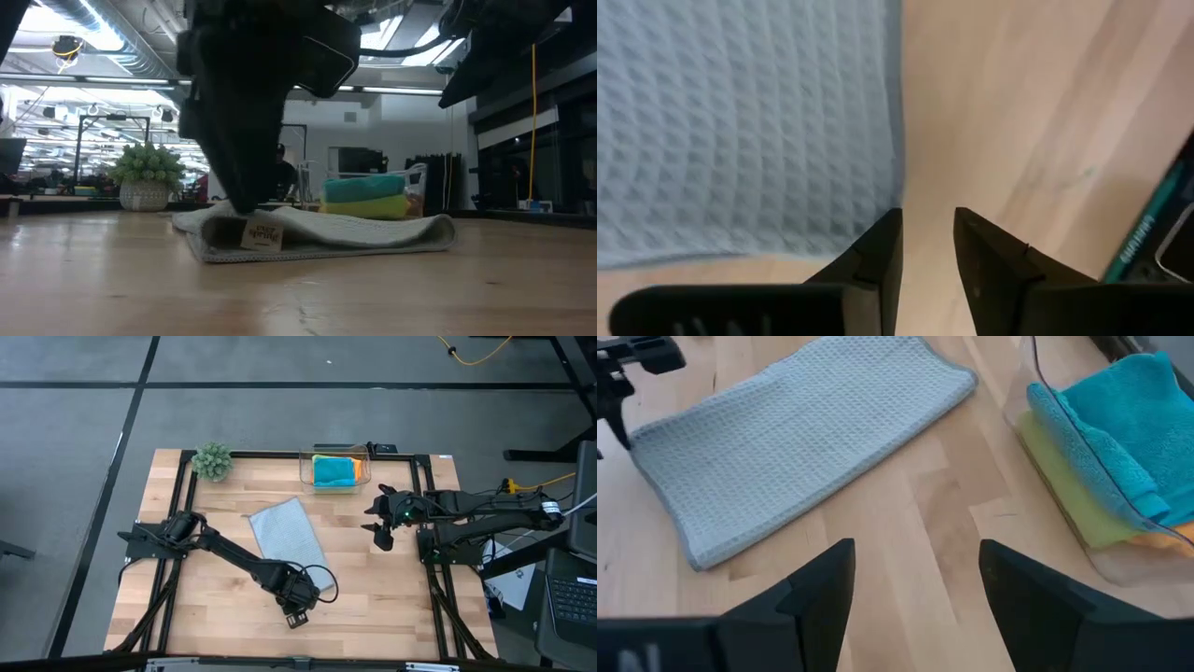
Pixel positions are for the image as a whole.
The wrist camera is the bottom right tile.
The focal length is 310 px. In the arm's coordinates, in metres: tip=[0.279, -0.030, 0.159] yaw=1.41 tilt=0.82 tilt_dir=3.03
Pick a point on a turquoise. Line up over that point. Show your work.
Turquoise: at (1119, 419)
Where the gripper would land: (917, 613)
Gap right in the picture ≈ 0.186 m
Gap up in the picture ≈ 0.158 m
Picture right, in the arm's axes = (cos(yaw), sin(yaw)) = (cos(1.41), sin(1.41)) = (0.160, 0.987)
Picture up, in the arm's axes = (-sin(yaw), cos(yaw)) = (-0.987, 0.160)
Move = gap right × picture right + gap up × picture up = 0.186 × (0.160, 0.987) + 0.158 × (-0.987, 0.160) = (-0.126, 0.209) m
New position = tip + move = (0.279, -0.030) + (-0.126, 0.209) = (0.153, 0.179) m
Distance to move = √((-0.126)² + 0.209²) = 0.244 m
Lined up before moving (within 0.02 m)? 0.244 ≥ 0.02, so no
